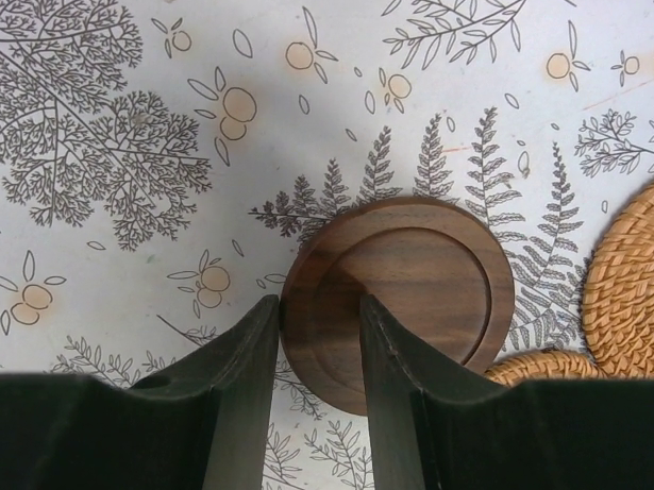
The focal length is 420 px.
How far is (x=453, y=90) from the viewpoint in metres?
0.14

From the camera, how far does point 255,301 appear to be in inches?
6.01

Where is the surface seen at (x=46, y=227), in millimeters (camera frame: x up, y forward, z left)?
(6, 135, 92)

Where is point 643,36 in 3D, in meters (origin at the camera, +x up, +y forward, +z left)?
(0.071, 0.143, -0.108)

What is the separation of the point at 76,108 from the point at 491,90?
13.4cm

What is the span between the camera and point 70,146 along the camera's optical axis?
12.9cm

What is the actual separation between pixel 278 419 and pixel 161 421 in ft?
0.44

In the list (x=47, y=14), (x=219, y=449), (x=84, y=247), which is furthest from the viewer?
(x=84, y=247)

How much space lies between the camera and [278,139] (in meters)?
0.14

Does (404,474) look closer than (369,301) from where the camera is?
Yes

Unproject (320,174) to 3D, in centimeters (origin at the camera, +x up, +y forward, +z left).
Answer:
(2.4, 14.2, 0.2)

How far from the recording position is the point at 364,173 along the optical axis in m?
0.14

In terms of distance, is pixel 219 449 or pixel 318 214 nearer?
pixel 219 449

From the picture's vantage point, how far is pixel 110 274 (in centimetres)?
14.3

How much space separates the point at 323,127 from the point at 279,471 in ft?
0.47

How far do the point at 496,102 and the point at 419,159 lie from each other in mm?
32

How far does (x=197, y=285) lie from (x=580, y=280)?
0.492 feet

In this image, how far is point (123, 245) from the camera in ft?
0.46

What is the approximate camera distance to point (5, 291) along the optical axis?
0.458 ft

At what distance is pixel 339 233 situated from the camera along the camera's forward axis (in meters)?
0.14

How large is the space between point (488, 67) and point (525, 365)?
0.12 metres

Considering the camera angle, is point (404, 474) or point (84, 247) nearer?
point (404, 474)

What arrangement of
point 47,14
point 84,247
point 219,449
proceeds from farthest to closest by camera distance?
1. point 84,247
2. point 47,14
3. point 219,449
